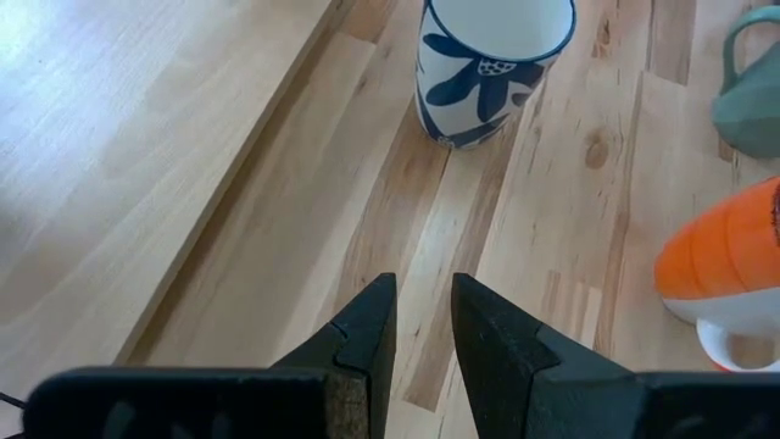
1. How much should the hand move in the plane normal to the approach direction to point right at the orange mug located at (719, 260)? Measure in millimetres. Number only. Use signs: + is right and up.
[+169, -37]
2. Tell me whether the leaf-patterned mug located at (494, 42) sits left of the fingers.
no
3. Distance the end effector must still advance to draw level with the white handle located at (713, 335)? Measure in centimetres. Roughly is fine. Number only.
10
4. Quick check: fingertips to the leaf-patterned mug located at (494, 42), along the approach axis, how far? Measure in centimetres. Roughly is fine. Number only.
13
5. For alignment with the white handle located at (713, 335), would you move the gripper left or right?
right
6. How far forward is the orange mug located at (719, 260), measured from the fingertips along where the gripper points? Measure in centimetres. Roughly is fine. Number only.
10
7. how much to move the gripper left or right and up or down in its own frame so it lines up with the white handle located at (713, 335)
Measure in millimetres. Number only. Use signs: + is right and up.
[+179, -86]
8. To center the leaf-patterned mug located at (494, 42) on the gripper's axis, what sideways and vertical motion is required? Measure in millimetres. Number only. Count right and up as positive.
[+42, +74]
